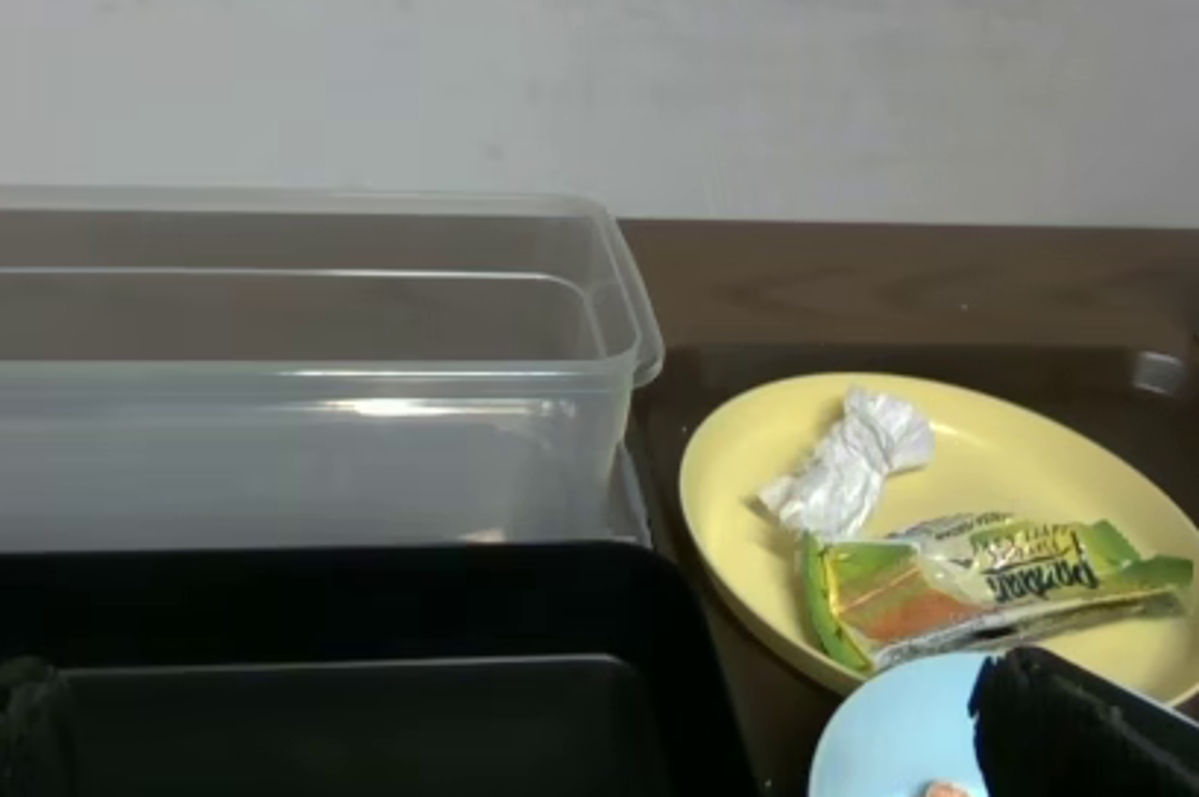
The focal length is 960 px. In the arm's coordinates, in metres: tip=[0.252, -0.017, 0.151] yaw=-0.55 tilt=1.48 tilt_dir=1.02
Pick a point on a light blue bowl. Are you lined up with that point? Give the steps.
Light blue bowl: at (901, 731)
Spot straight below the gripper: below the image
Offset right in the image ≈ 0.111 m
Offset up in the image ≈ 0.104 m
Image right, in the arm's axes = (cos(yaw), sin(yaw)) = (cos(-0.55), sin(-0.55)) = (0.853, -0.523)
Image up, in the arm's axes = (-sin(yaw), cos(yaw)) = (0.523, 0.853)
Move = offset right · image right + offset up · image up = 0.111 · (0.853, -0.523) + 0.104 · (0.523, 0.853) = (0.149, 0.031) m
New position = tip + move = (0.252, -0.017) + (0.149, 0.031) = (0.401, 0.014) m
Length of the move = √(0.149² + 0.031²) = 0.152 m
Lined up (within 0.02 m)? 0.152 ≥ 0.02, so no
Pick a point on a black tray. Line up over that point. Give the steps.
Black tray: at (385, 719)
Spot straight below the gripper: below the image
Offset right in the image ≈ -0.031 m
Offset up in the image ≈ 0.124 m
Image right, in the arm's axes = (cos(yaw), sin(yaw)) = (cos(-0.55), sin(-0.55)) = (0.853, -0.523)
Image up, in the arm's axes = (-sin(yaw), cos(yaw)) = (0.523, 0.853)
Move = offset right · image right + offset up · image up = -0.031 · (0.853, -0.523) + 0.124 · (0.523, 0.853) = (0.038, 0.122) m
New position = tip + move = (0.252, -0.017) + (0.038, 0.122) = (0.290, 0.105) m
Length of the move = √(0.038² + 0.122²) = 0.128 m
Already lined up (within 0.02 m)? 0.128 ≥ 0.02, so no
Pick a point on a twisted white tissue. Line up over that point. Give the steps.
Twisted white tissue: at (880, 440)
Spot straight below the gripper: below the image
Offset right in the image ≈ 0.149 m
Offset up in the image ≈ 0.243 m
Image right, in the arm's axes = (cos(yaw), sin(yaw)) = (cos(-0.55), sin(-0.55)) = (0.853, -0.523)
Image up, in the arm's axes = (-sin(yaw), cos(yaw)) = (0.523, 0.853)
Move = offset right · image right + offset up · image up = 0.149 · (0.853, -0.523) + 0.243 · (0.523, 0.853) = (0.254, 0.129) m
New position = tip + move = (0.252, -0.017) + (0.254, 0.129) = (0.506, 0.112) m
Length of the move = √(0.254² + 0.129²) = 0.285 m
Already lined up (within 0.02 m)? 0.285 ≥ 0.02, so no
